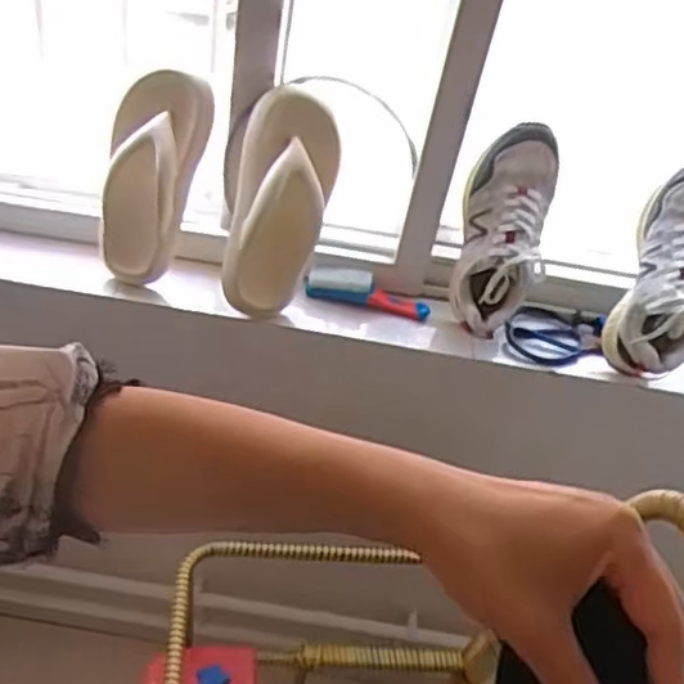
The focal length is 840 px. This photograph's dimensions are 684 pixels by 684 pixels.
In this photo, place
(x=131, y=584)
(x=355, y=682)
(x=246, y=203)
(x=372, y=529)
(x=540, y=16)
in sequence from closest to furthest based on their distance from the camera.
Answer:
(x=372, y=529) < (x=246, y=203) < (x=540, y=16) < (x=131, y=584) < (x=355, y=682)

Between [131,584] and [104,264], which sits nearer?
[104,264]

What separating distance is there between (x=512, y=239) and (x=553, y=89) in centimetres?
31.8

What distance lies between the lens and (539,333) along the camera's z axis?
1.06m

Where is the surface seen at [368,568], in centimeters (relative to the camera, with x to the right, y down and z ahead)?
(4.3, 37.3, 137.1)

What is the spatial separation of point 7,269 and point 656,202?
2.474 feet

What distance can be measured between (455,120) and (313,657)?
69.0 cm

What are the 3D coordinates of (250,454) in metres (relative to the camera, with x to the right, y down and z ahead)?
(-0.041, 0.050, 0.371)

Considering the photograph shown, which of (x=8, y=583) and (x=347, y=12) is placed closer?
(x=347, y=12)

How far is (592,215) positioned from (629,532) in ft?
3.45

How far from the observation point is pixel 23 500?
37.6 centimetres

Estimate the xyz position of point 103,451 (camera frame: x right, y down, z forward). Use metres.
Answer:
(-0.113, 0.052, 0.390)

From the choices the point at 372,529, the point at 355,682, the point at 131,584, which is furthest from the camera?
the point at 355,682

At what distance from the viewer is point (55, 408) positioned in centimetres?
37.7

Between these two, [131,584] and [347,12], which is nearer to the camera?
[347,12]

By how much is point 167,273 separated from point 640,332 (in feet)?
1.79

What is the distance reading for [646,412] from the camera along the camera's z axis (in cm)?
103.0

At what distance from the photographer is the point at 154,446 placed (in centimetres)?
38.5

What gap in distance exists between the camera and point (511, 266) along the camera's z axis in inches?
37.05

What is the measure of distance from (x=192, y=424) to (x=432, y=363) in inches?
25.88

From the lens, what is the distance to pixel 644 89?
44.68 inches

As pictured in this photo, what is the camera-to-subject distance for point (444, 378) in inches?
40.30

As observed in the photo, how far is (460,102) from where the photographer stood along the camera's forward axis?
896mm
